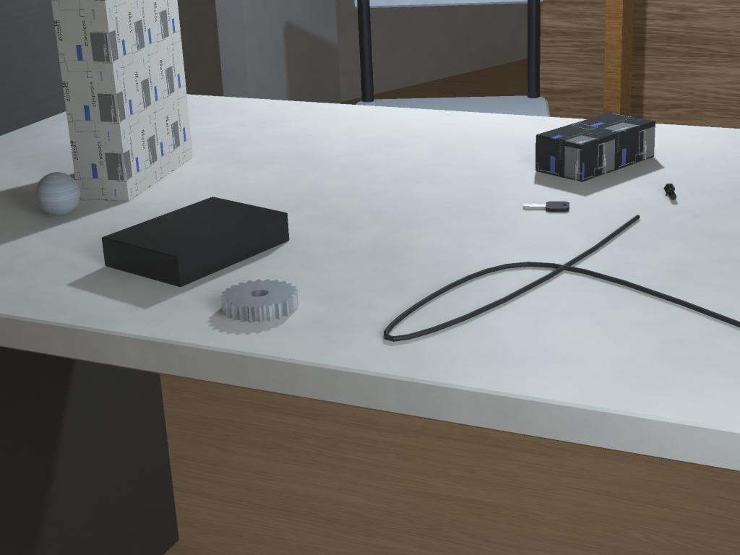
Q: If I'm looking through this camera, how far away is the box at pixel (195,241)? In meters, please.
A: Maybe 1.07 meters.
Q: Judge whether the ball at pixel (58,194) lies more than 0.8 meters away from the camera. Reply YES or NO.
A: YES.
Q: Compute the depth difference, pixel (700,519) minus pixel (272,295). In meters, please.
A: 1.06 meters behind.
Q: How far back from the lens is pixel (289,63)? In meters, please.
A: Looks like 3.64 meters.
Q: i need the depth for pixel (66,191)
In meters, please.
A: That's 1.22 meters.
